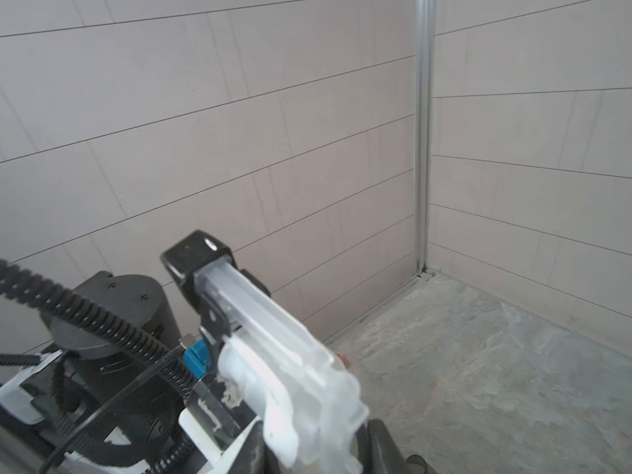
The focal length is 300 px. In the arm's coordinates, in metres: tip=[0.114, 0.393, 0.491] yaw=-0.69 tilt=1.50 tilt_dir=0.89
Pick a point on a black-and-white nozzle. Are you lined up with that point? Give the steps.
Black-and-white nozzle: pixel (281, 373)
Spot straight below the gripper: (318, 434)
Error right in the picture ≈ -0.002 m
Error up in the picture ≈ -0.003 m
Picture right, in the arm's axes = (cos(yaw), sin(yaw)) = (cos(-0.69), sin(-0.69)) = (0.771, -0.637)
Picture up, in the arm's axes = (-sin(yaw), cos(yaw)) = (0.637, 0.771)
Move = error right · picture right + error up · picture up = -0.002 · (0.771, -0.637) + (-0.003) · (0.637, 0.771) = (-0.003, -0.001) m
Goal = tip + move = (0.114, 0.393) + (-0.003, -0.001) = (0.111, 0.392) m
Distance to move = √((-0.003)² + (-0.001)²) = 0.003 m
Lined up (within 0.02 m)? 0.003 < 0.02, so yes
